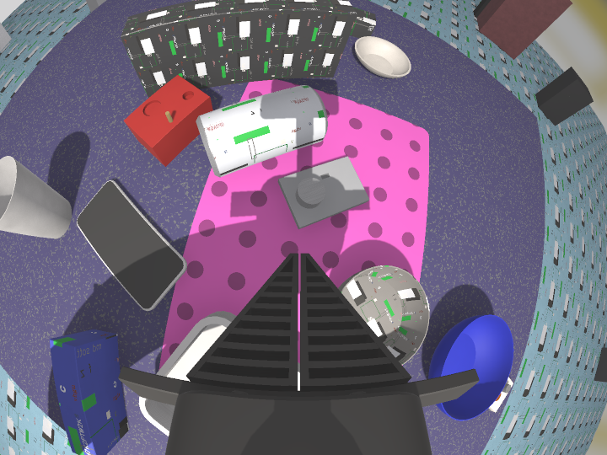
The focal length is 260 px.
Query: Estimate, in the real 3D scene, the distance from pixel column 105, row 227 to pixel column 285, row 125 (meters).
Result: 0.218 m
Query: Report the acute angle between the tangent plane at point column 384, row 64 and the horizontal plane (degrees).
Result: 1 degree
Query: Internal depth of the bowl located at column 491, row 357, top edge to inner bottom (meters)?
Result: 0.048 m
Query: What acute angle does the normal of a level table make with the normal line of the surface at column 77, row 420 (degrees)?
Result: 0 degrees
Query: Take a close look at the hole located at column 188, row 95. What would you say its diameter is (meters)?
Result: 0.013 m
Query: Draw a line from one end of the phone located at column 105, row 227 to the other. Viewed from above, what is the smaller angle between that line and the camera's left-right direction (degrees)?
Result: 40 degrees
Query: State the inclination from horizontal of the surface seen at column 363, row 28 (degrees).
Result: 90 degrees
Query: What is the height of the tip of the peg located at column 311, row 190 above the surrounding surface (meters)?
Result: 0.015 m
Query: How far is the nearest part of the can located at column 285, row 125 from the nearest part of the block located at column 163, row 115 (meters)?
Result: 0.010 m
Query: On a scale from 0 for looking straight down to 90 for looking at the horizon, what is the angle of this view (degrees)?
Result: 15 degrees
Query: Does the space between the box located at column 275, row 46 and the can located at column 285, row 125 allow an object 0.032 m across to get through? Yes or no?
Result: yes
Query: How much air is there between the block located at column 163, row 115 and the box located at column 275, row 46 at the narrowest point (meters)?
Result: 0.011 m
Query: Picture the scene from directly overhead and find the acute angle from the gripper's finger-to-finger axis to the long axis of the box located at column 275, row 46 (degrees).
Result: 13 degrees
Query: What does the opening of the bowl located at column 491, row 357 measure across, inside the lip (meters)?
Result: 0.126 m
